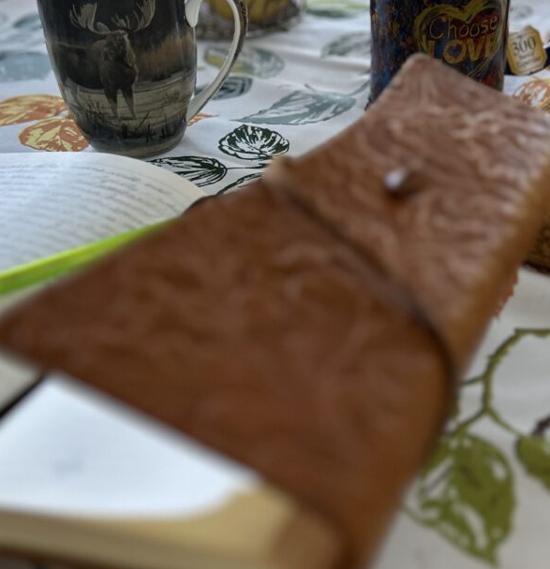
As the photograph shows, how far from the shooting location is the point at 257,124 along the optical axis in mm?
602

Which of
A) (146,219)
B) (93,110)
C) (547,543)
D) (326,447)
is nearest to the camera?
(326,447)

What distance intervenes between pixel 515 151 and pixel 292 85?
0.34m

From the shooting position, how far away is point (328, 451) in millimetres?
251

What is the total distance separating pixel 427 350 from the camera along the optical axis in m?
0.28

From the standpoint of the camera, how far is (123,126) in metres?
0.54

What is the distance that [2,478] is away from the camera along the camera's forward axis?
0.99 ft

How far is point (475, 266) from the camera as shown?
0.30m

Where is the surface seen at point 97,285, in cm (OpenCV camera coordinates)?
(-6, 0, 28)

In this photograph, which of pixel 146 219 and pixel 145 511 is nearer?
pixel 145 511

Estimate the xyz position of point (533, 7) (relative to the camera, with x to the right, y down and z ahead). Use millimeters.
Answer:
(229, -245, 749)

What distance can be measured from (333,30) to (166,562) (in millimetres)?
551

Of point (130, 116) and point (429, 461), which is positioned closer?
point (429, 461)

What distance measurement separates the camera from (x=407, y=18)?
519mm

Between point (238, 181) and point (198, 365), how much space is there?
0.28 metres

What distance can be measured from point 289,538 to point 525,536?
11 cm

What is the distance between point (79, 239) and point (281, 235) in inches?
6.0

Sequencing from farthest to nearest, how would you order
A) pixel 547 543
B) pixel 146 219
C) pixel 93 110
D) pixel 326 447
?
pixel 93 110
pixel 146 219
pixel 547 543
pixel 326 447

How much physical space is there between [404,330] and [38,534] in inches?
5.3

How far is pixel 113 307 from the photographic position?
28 centimetres

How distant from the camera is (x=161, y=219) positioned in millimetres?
438

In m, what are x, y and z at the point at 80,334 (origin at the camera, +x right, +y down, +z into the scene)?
(-0.06, 0.01, 0.27)

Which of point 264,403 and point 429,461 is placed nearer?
point 264,403
